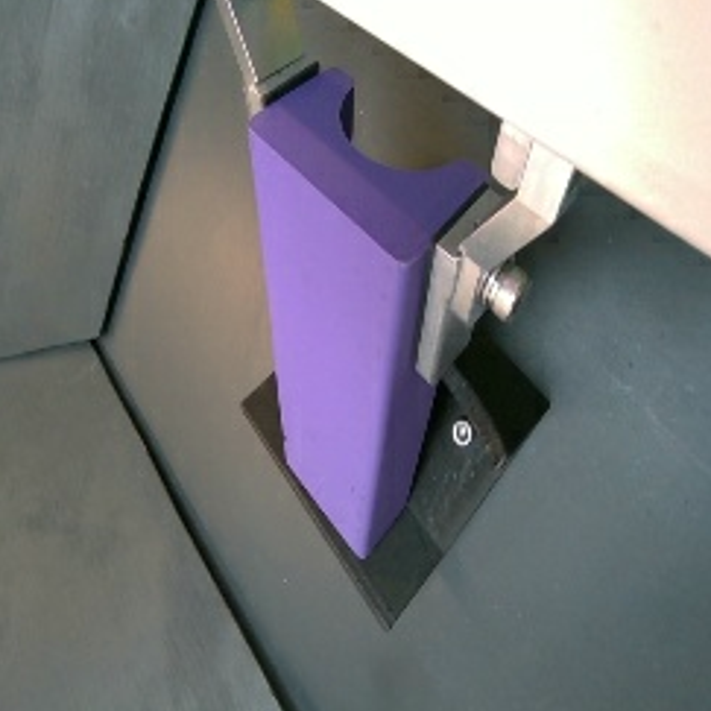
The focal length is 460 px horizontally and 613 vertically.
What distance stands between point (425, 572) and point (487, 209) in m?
0.157

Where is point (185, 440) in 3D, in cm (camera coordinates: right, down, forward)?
(-13.0, 4.9, 34.5)

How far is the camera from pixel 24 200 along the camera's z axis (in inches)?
13.34

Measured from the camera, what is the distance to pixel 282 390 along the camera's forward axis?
195 mm

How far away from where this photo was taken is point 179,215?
0.331m

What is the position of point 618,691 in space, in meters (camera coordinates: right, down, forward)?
(0.114, 0.110, 0.200)

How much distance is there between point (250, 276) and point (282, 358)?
132mm

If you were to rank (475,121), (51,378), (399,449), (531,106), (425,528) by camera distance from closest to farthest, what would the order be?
(531,106) < (399,449) < (475,121) < (425,528) < (51,378)

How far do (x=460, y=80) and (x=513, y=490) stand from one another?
169 millimetres

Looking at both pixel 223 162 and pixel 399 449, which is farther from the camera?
pixel 223 162

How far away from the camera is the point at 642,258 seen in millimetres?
185

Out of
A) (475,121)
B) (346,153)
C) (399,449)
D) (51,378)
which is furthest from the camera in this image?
(51,378)

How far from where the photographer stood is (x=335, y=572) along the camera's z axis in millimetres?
278

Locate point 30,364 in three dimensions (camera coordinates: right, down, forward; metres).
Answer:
(-0.290, 0.006, 0.394)

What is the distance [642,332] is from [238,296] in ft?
0.750

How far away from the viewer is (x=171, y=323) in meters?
0.344

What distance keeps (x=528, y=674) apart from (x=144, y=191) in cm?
35.3

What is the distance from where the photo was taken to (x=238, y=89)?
29.2cm

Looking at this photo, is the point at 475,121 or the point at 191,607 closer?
the point at 475,121

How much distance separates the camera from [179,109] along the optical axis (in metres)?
0.322

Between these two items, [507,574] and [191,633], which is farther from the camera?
[191,633]

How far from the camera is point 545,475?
0.210 metres
